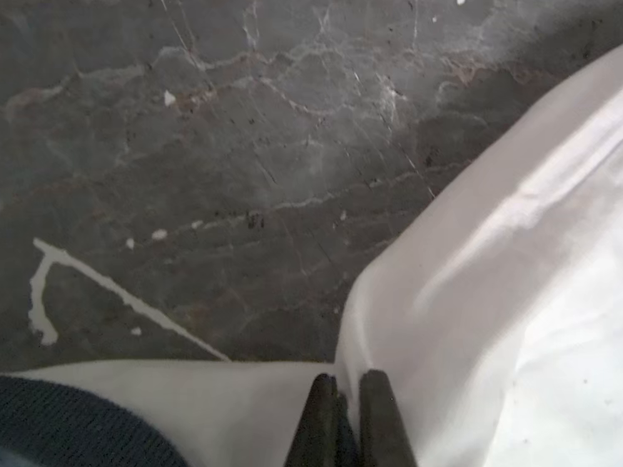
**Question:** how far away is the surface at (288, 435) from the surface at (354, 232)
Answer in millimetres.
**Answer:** About 54 mm.

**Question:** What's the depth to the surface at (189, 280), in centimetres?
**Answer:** Depth: 12.4 cm.

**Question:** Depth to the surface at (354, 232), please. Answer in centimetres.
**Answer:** 13.2 cm from the camera.

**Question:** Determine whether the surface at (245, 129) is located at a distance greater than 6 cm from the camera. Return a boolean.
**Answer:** true

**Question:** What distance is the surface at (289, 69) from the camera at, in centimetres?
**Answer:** Maybe 11.8 cm.

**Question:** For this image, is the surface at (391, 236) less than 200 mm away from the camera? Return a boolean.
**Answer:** true

